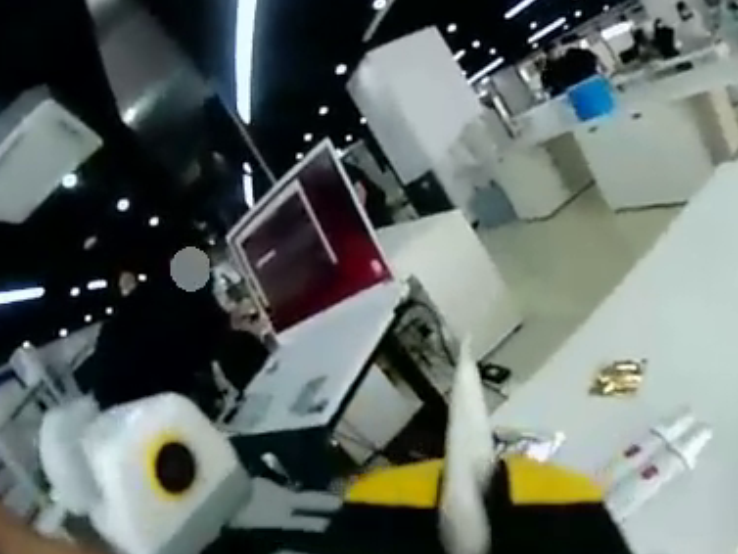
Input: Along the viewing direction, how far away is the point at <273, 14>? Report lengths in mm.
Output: Approx. 3040 mm
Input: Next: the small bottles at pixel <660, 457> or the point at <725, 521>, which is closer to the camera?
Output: The point at <725, 521>
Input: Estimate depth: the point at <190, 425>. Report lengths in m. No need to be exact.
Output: Approx. 0.15 m
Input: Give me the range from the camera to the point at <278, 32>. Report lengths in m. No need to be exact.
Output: Approx. 3.38 m
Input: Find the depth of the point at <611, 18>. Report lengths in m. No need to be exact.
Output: Approx. 4.13 m
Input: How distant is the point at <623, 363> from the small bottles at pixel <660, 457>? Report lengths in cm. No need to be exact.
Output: Approx. 19 cm
